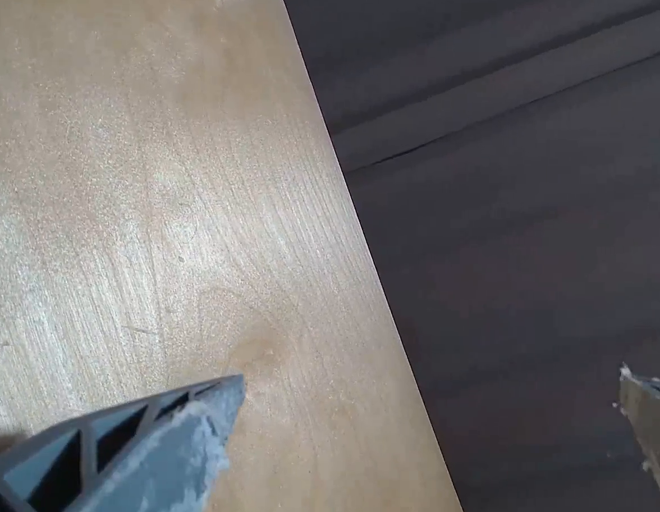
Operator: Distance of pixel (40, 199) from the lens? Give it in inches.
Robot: 8
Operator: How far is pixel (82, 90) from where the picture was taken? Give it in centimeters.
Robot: 24
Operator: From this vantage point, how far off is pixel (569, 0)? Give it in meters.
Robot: 0.79
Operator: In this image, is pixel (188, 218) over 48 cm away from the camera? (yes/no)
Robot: no
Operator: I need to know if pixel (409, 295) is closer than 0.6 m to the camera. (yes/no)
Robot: no
